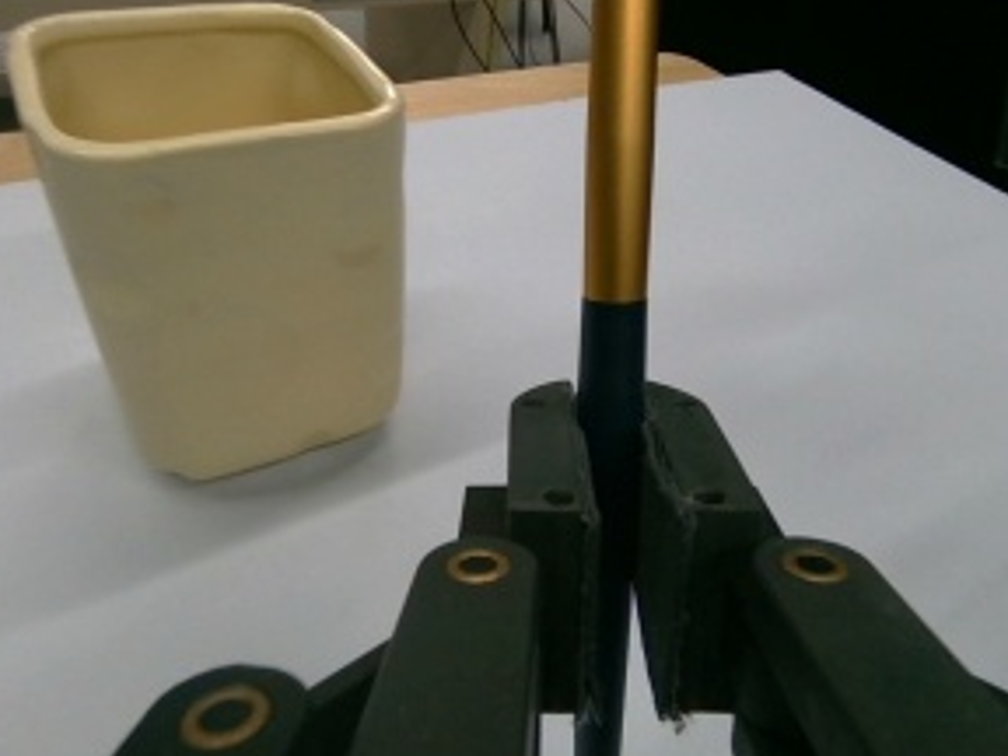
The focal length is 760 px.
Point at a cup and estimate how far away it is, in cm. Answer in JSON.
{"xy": [152, 110], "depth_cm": 21.7}
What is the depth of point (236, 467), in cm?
22.4
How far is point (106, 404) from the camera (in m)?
0.247
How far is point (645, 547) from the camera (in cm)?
9.1
